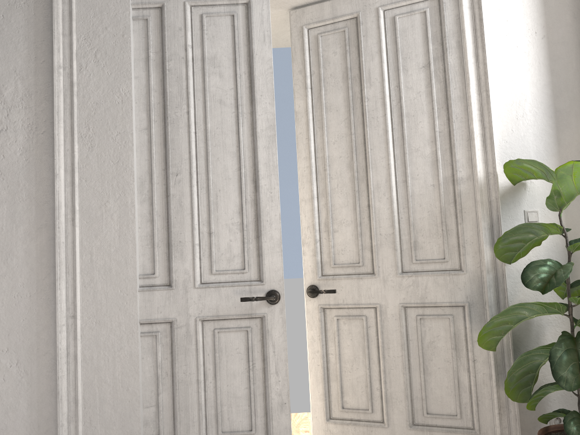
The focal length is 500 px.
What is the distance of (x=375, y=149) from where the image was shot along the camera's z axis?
2.99 meters

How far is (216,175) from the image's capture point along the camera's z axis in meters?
2.79

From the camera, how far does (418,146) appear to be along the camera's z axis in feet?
9.55

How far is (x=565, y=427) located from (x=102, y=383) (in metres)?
2.23

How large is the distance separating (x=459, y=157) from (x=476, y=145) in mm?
110

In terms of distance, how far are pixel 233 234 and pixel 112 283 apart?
0.70 m

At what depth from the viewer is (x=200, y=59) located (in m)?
2.85

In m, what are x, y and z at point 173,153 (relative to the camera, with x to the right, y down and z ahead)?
(-0.64, -0.38, 2.78)

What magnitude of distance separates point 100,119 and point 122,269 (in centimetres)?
84

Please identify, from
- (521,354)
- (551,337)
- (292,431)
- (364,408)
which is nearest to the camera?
(521,354)

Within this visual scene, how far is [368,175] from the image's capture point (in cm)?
301

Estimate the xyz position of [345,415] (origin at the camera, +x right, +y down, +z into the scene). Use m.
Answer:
(0.33, 1.15, 2.99)

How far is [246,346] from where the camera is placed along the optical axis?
271cm

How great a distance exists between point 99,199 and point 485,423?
2.39m

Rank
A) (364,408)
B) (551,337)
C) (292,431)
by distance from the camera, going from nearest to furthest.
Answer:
(551,337)
(364,408)
(292,431)

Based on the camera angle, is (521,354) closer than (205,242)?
Yes

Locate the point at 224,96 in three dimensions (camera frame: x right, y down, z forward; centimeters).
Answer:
(-37, -71, 283)

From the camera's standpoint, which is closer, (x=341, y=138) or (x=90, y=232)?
(x=90, y=232)

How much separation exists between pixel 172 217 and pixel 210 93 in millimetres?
729

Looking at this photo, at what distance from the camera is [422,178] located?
289 cm

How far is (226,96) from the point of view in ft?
9.28

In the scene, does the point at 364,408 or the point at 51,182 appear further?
the point at 364,408

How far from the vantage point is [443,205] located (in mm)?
2829
